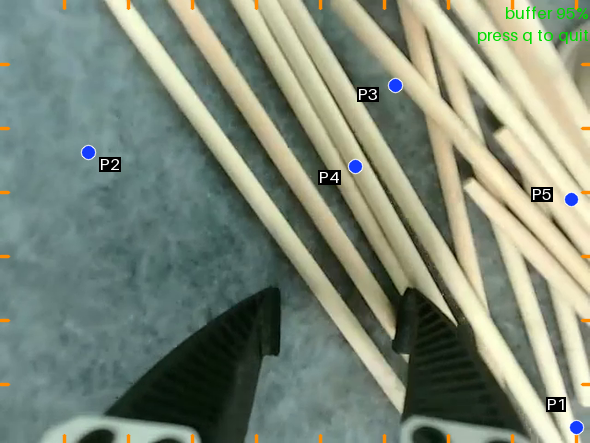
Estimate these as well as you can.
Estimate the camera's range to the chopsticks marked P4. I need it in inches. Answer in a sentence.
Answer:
The chopsticks marked P4 lies at roughly 4.7 inches from the camera.
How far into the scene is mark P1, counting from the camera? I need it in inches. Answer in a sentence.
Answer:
The depth of mark P1 is 5.2 inches.
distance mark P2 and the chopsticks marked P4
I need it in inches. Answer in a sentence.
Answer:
Measured point to point, mark P2 and the chopsticks marked P4 are 2.9 inches apart.
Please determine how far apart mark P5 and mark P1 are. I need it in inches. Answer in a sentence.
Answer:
Mark P1 lies at a distance from mark P5 of about 2.9 inches.
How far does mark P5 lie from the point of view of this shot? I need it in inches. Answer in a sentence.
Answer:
Measured from the camera, mark P5 is 4.8 inches away.
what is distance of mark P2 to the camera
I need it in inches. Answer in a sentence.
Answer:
From where the picture was taken, mark P2 is about 4.4 inches away.
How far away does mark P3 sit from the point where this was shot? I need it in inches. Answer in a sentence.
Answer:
Seen from the camera, mark P3 lies at a depth of 4.8 inches.
